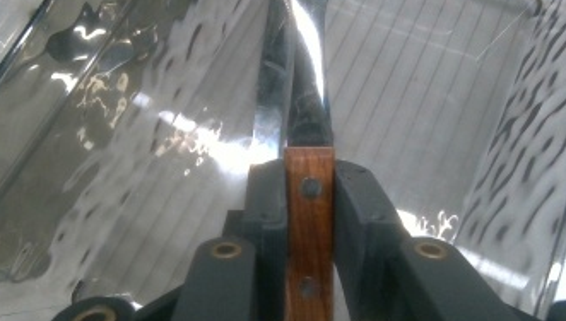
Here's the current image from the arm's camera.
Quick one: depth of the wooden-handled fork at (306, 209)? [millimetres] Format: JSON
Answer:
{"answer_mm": 83}
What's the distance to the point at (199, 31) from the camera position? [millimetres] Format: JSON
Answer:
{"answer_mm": 172}
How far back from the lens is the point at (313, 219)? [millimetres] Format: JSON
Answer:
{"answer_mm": 83}
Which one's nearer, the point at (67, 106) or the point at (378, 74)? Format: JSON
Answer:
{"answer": "point at (67, 106)"}
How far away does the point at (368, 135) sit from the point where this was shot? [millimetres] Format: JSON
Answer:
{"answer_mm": 192}
